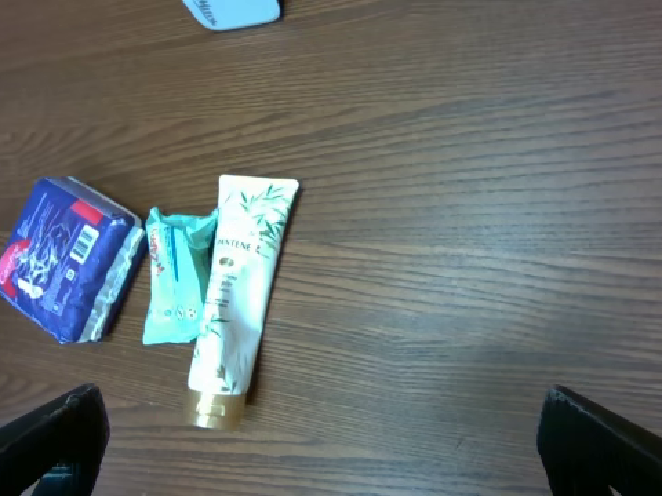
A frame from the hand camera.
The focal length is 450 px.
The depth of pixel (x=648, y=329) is 304 millimetres.
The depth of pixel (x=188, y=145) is 447 millimetres.
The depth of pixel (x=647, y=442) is 69 millimetres.
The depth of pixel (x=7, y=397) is 487 millimetres.
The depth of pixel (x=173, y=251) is 400 millimetres.
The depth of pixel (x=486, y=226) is 345 millimetres.
